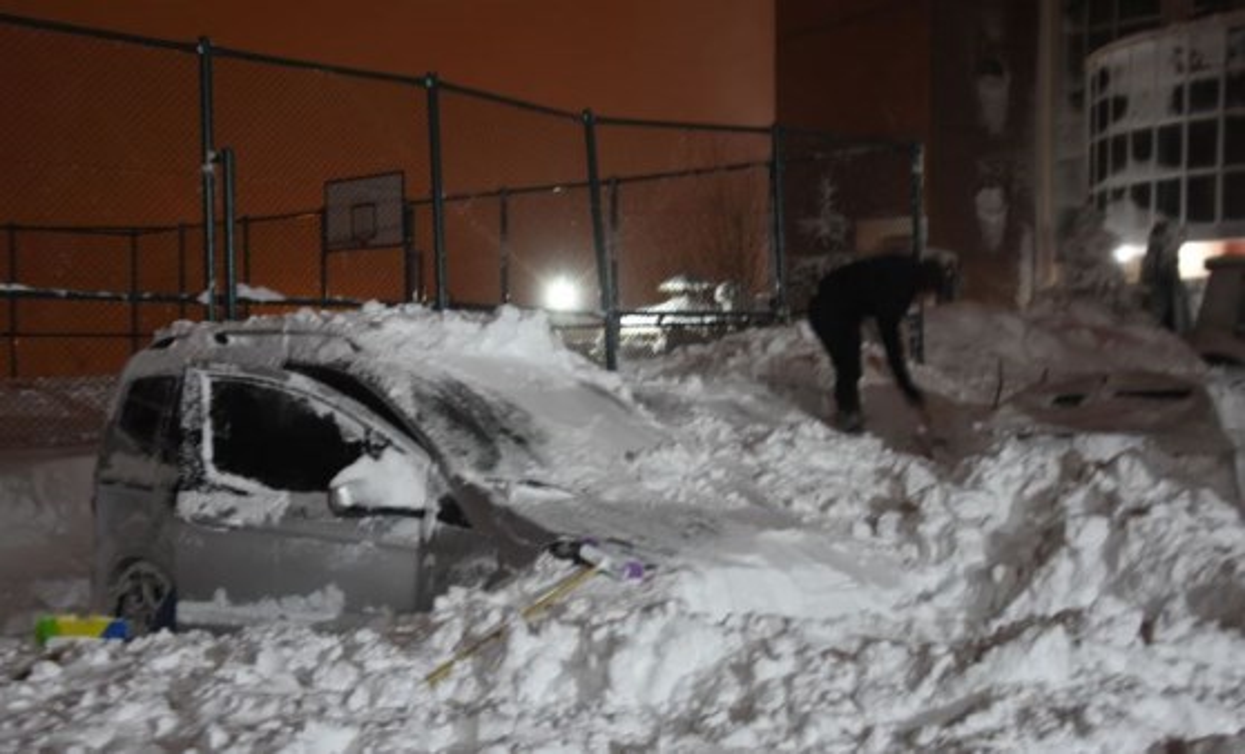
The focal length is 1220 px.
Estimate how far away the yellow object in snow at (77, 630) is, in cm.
480.1
